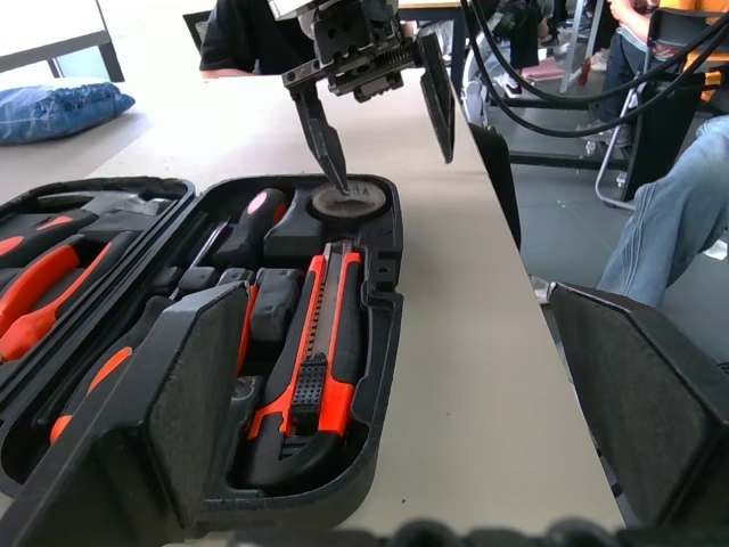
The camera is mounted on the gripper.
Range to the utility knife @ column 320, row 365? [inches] 7.3 in.
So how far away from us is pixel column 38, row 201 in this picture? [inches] 13.0 in.
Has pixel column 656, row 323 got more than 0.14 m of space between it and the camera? No.
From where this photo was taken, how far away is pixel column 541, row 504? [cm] 15.4 cm.
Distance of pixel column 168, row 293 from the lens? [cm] 23.7 cm.
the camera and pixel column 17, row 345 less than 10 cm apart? No.
